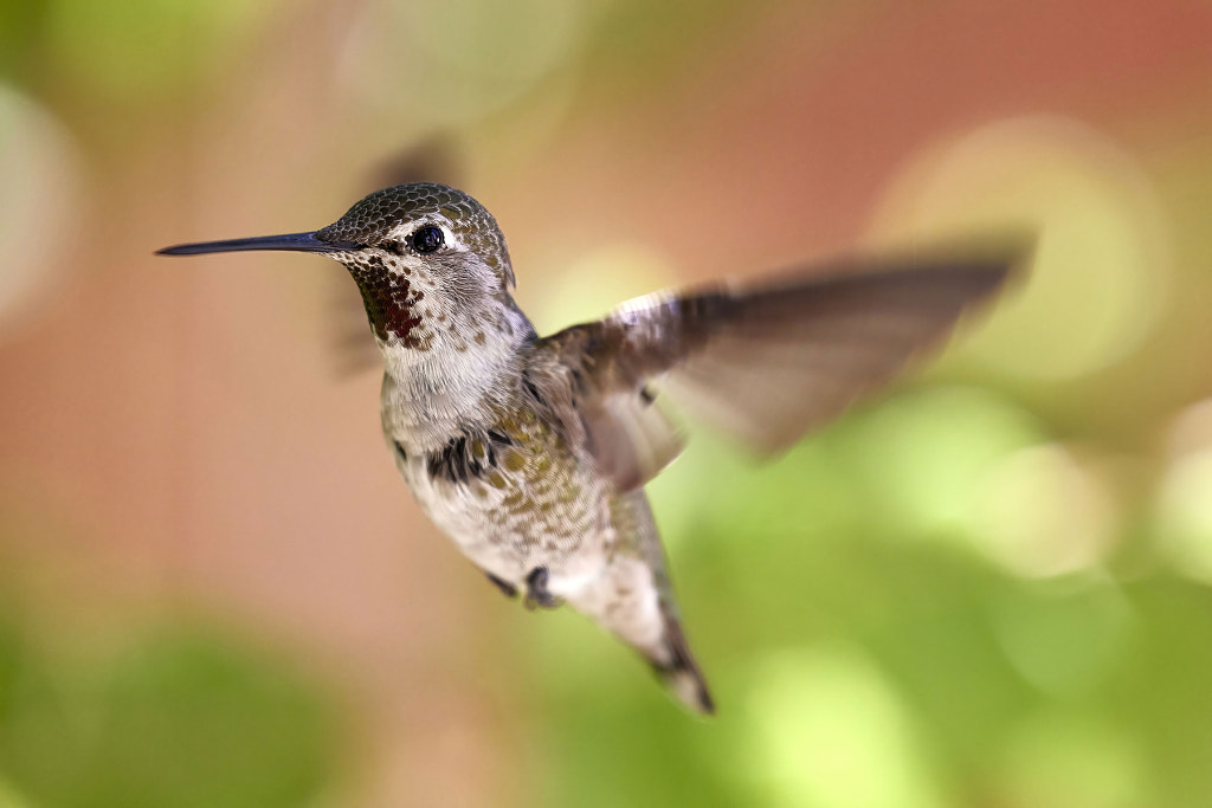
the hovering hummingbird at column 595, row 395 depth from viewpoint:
0.147 metres
